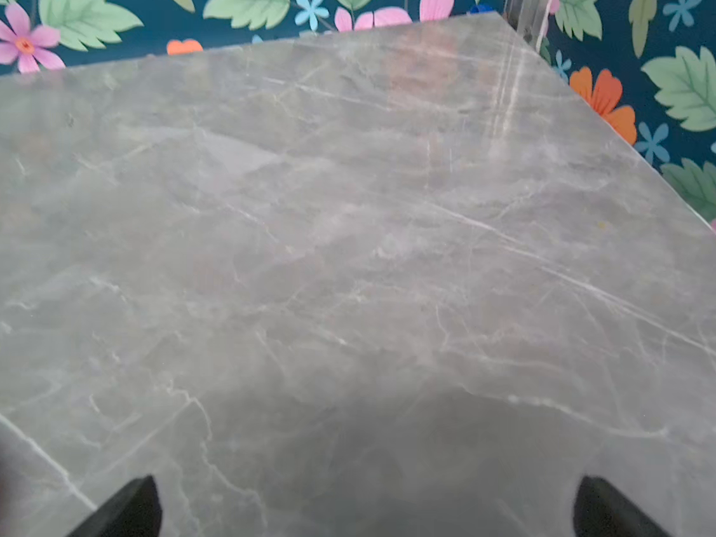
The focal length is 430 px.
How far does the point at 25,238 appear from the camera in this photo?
0.797 ft

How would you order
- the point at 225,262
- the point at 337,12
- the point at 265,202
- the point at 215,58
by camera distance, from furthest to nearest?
the point at 337,12 > the point at 215,58 > the point at 265,202 > the point at 225,262

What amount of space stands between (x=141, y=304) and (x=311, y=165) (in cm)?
12.7

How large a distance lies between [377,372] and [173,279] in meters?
0.116

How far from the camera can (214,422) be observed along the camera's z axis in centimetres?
17.8

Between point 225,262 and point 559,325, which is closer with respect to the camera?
point 559,325

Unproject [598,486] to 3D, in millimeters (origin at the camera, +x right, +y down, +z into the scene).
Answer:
(50, 42, 89)

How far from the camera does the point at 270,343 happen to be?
0.652 feet

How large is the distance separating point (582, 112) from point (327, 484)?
0.286 metres

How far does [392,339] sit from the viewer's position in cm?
19.9

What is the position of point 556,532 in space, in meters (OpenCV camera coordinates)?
(0.069, 0.086, 0.151)

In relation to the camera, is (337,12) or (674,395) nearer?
(674,395)

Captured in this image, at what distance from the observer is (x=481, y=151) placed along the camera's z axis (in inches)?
11.00

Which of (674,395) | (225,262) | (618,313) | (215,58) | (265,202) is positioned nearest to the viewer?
(674,395)

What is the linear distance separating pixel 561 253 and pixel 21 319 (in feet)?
0.897

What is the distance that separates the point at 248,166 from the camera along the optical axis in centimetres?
27.6

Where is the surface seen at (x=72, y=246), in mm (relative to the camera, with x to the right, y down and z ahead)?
(-158, -12, 238)

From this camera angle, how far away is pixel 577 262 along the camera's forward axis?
22.2 cm

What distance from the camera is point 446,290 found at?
21.4 cm

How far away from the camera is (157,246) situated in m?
0.237

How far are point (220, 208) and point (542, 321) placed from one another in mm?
184

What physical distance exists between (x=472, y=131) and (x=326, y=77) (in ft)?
0.420

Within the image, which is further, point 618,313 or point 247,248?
point 247,248
